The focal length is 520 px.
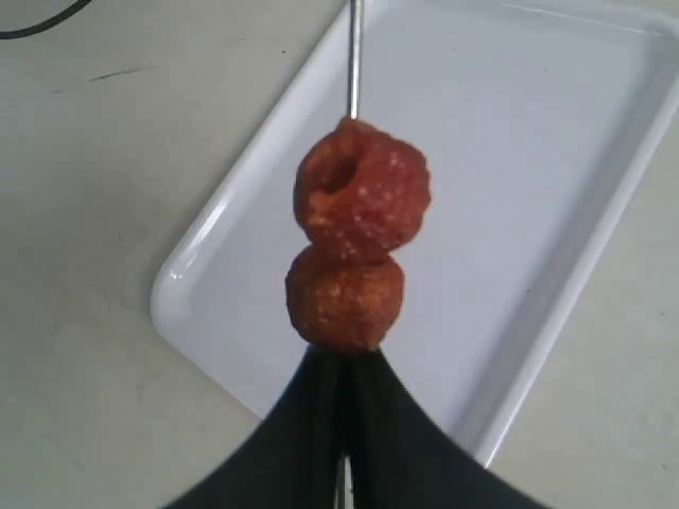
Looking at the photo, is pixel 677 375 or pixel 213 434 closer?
pixel 677 375

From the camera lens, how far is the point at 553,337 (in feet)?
0.696

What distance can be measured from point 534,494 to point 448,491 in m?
0.165

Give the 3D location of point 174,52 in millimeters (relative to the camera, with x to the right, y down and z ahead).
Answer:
(-119, -133, 385)

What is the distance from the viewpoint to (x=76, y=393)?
0.293 meters

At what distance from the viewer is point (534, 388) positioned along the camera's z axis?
0.214m

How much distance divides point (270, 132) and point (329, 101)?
0.131ft

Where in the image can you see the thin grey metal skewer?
(354, 58)

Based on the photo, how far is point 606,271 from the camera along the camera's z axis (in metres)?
0.223

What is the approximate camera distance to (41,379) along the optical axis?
0.305 meters

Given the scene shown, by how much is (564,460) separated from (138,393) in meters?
0.207

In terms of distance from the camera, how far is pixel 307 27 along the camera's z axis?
34.6cm

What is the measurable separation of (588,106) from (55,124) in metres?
0.365

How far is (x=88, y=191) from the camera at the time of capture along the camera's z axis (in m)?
0.357

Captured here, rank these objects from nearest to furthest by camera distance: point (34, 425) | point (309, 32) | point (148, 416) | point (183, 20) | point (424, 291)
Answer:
point (424, 291)
point (148, 416)
point (34, 425)
point (309, 32)
point (183, 20)

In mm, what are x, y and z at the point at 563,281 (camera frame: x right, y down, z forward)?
(95, 20, 221)

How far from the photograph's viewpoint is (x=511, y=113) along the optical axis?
26.7 cm

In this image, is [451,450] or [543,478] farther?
[543,478]
